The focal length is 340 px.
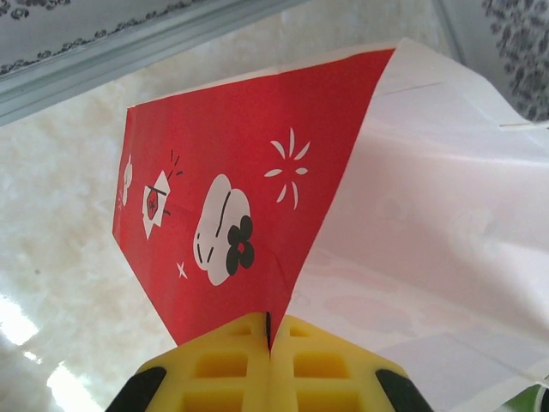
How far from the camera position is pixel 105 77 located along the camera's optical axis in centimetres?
33.0

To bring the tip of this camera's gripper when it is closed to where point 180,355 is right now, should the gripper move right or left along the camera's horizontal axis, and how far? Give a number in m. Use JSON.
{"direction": "left", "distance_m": 0.019}

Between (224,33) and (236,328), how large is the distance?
37.0 centimetres

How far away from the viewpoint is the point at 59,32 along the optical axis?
1.006ft

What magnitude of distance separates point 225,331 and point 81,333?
312mm

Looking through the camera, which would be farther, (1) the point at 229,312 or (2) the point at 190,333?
(2) the point at 190,333

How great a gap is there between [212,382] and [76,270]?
31.5 cm

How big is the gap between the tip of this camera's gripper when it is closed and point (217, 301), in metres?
0.03

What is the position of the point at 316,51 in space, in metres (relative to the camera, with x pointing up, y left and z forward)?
(0.195, -0.058, 0.415)

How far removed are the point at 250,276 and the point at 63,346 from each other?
1.009 feet

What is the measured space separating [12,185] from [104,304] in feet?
0.45

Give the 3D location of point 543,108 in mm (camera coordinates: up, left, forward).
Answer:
(143, -393, 477)

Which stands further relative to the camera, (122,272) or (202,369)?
(122,272)

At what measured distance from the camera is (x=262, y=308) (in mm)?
96

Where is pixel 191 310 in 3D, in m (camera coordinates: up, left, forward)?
(-0.041, 0.031, 0.136)

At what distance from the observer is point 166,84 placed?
348 mm

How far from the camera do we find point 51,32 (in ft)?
0.99

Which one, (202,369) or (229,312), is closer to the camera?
(202,369)

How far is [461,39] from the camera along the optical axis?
1.679 ft

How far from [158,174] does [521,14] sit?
0.52 meters

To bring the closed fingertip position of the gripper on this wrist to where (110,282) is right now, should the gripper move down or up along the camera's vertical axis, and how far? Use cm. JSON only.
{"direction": "down", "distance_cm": 3.9}

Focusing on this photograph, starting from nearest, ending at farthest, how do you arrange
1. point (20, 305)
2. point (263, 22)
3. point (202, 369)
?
point (202, 369), point (20, 305), point (263, 22)

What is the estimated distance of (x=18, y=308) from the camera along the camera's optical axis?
304 millimetres

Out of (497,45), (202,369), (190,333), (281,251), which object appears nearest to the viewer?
(202,369)

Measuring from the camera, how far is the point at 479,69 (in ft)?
1.70

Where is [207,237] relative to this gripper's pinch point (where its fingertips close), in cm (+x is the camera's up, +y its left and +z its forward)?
(2.3, 2.5, 3.7)

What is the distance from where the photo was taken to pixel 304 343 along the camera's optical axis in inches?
2.91
